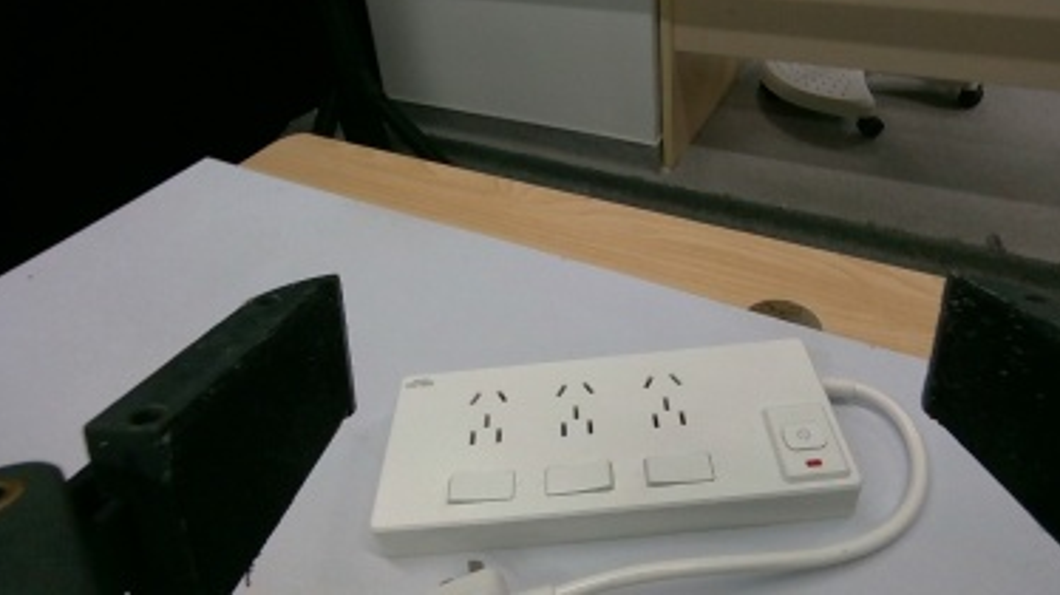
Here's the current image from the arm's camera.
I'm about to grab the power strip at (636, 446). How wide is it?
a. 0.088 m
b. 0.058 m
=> a. 0.088 m
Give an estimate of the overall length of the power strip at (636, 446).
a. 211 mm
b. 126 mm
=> a. 211 mm
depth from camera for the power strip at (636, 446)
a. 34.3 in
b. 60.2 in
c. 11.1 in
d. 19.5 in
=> c. 11.1 in
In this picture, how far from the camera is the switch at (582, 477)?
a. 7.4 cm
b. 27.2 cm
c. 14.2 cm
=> b. 27.2 cm
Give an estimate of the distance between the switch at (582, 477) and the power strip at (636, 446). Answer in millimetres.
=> 29 mm
